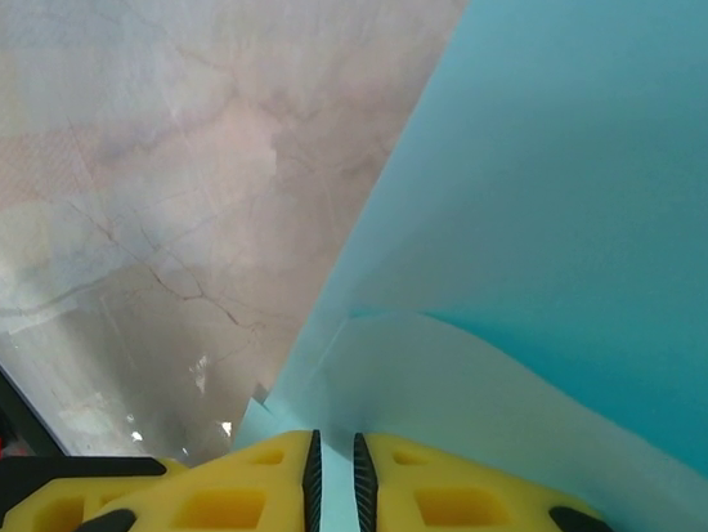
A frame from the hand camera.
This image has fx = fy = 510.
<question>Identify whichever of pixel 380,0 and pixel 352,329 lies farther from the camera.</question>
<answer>Pixel 352,329.</answer>
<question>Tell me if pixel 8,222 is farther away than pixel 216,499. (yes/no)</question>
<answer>Yes.</answer>
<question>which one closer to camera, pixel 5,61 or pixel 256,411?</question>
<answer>Pixel 256,411.</answer>
